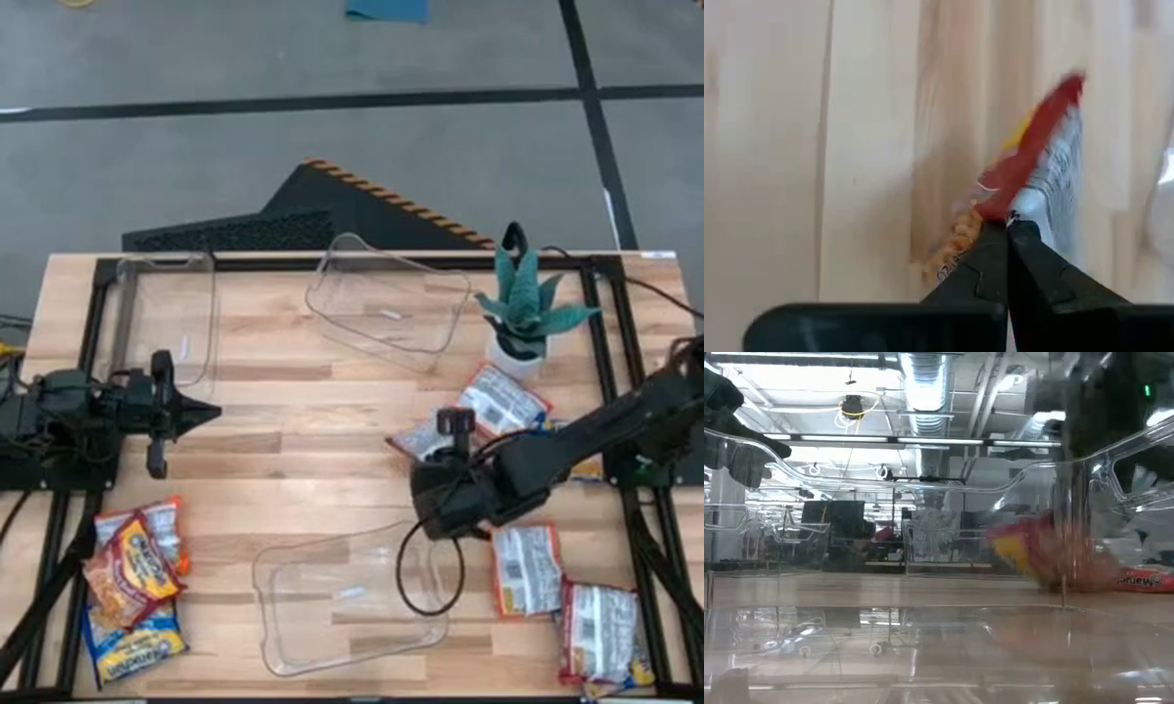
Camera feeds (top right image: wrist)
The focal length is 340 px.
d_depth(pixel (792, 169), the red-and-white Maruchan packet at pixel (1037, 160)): 37mm.
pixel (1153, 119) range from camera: 256mm.
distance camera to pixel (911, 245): 172mm.
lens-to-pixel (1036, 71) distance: 212mm.
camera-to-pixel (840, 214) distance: 160mm.
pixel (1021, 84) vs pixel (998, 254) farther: Pixel (1021, 84).
